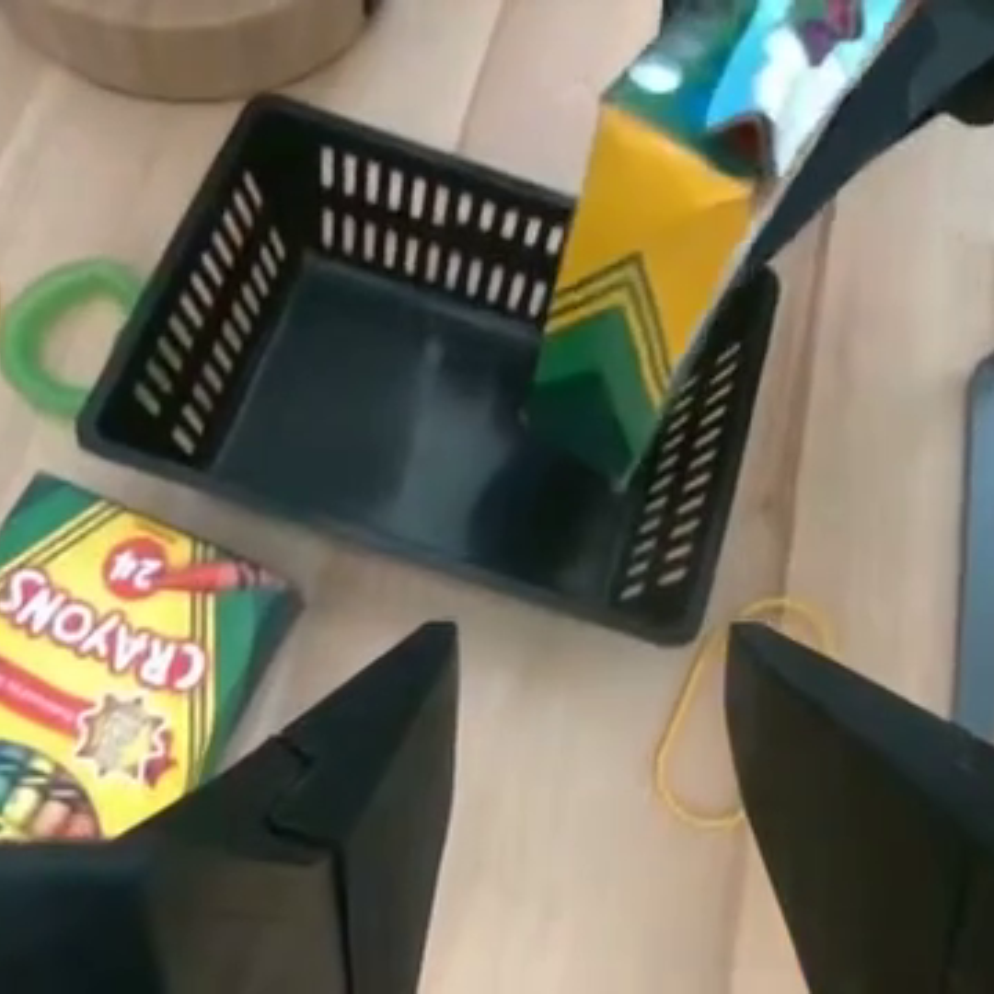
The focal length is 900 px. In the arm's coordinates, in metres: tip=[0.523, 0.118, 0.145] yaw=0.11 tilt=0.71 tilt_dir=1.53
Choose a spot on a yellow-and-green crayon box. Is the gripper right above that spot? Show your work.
Yellow-and-green crayon box: pixel (647, 263)
Going straight down, the gripper lands at: (494, 748)
Error right in the picture ~ 0.010 m
Error up in the picture ~ 0.063 m
Picture right, in the arm's axes = (cos(yaw), sin(yaw)) = (cos(0.11), sin(0.11)) = (0.994, 0.110)
Picture up, in the arm's axes = (-sin(yaw), cos(yaw)) = (-0.110, 0.994)
Move = error right * picture right + error up * picture up = 0.010 * (0.994, 0.110) + 0.063 * (-0.110, 0.994) = (0.003, 0.064) m
Goal = tip + move = (0.523, 0.118) + (0.003, 0.064) = (0.526, 0.182) m
Length of the move = sqrt(0.003**2 + 0.064**2) = 0.064 m
Lined up (within 0.02 m)? 0.064 >= 0.02, so no
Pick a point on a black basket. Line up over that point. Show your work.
Black basket: pixel (288, 387)
Going straight down, the gripper lands at: (494, 748)
Error right in the picture ~ -0.065 m
Error up in the picture ~ 0.105 m
Picture right, in the arm's axes = (cos(yaw), sin(yaw)) = (cos(0.11), sin(0.11)) = (0.994, 0.110)
Picture up, in the arm's axes = (-sin(yaw), cos(yaw)) = (-0.110, 0.994)
Move = error right * picture right + error up * picture up = -0.065 * (0.994, 0.110) + 0.105 * (-0.110, 0.994) = (-0.076, 0.097) m
Goal = tip + move = (0.523, 0.118) + (-0.076, 0.097) = (0.447, 0.215) m
Length of the move = sqrt((-0.076)**2 + 0.097**2) = 0.123 m
Lined up already (within 0.02 m)? 0.123 >= 0.02, so no
